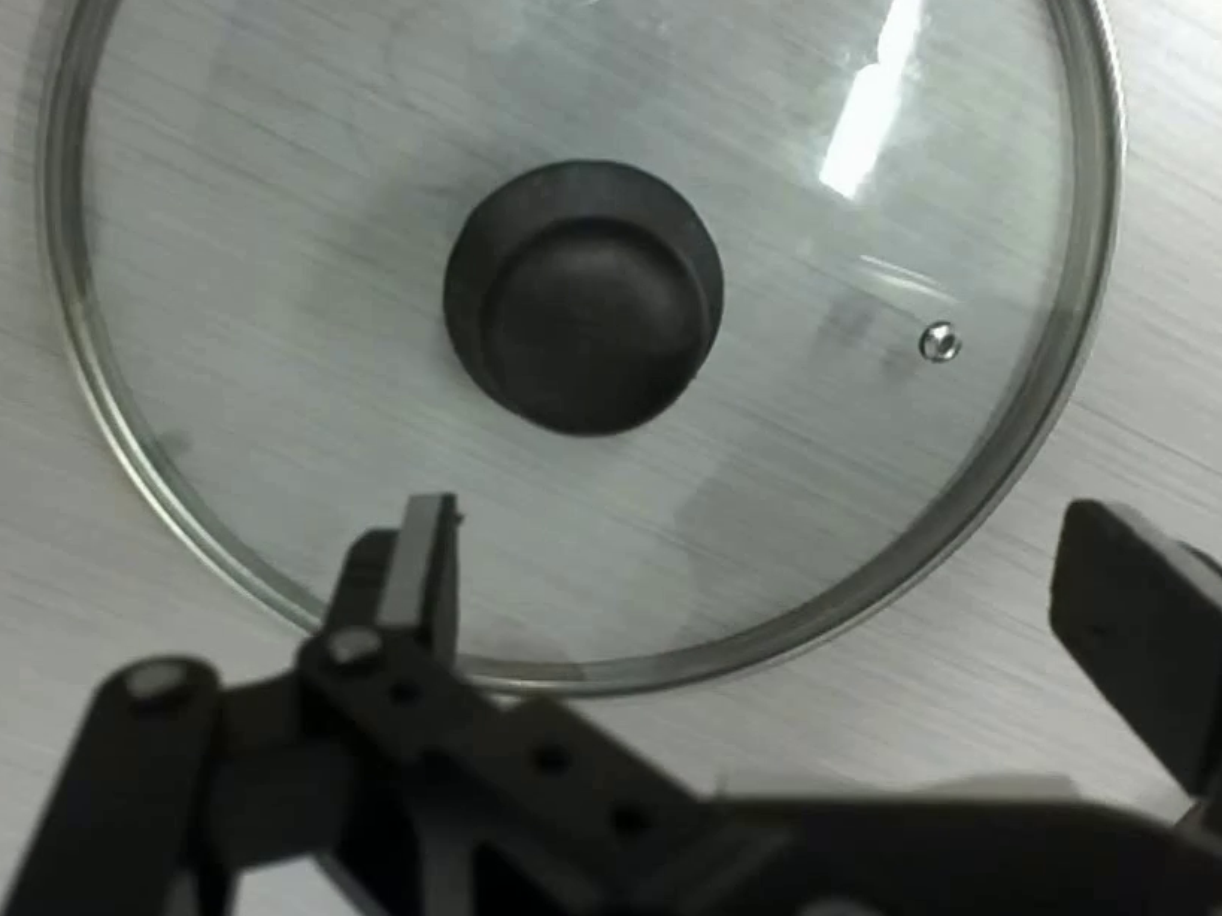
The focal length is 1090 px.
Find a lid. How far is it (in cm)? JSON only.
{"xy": [581, 173], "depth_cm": 22.5}
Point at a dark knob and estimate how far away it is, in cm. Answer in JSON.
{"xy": [587, 270], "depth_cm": 21.9}
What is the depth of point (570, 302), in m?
0.22
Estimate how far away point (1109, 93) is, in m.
0.25
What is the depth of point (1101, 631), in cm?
14.9
